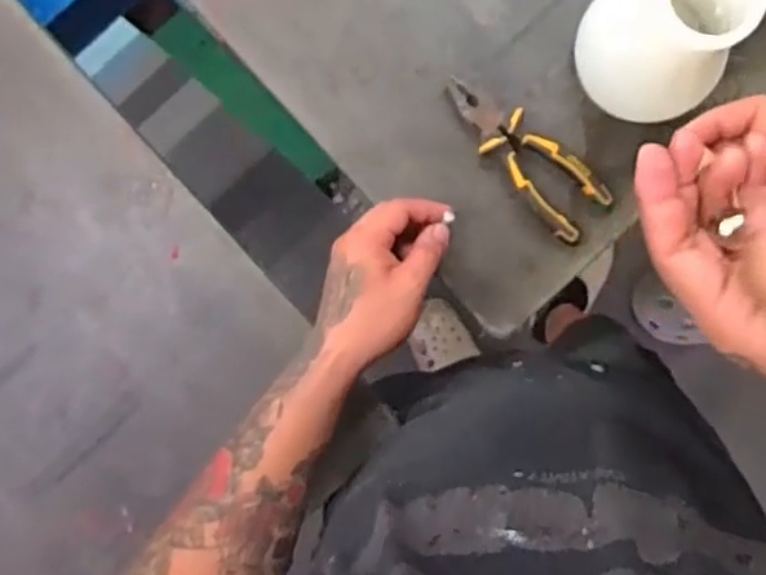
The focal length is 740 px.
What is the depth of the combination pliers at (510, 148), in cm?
58.5
